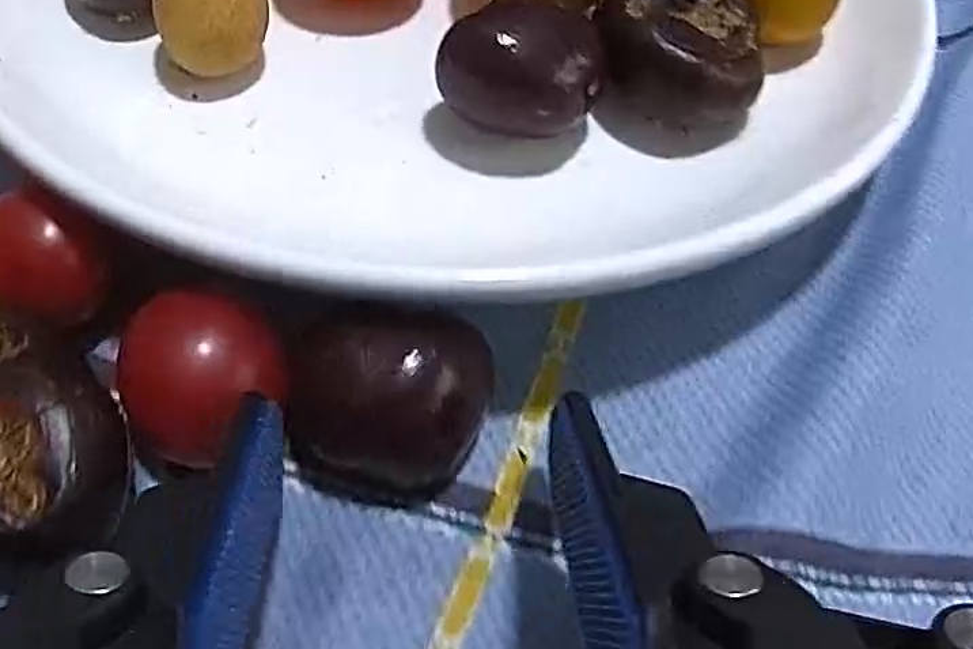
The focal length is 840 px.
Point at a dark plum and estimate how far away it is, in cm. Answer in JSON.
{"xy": [394, 381], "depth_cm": 12.6}
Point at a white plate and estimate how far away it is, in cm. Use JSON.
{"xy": [360, 218], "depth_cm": 16.4}
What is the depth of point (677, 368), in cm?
15.2
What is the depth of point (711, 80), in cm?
16.3
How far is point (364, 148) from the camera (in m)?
0.17
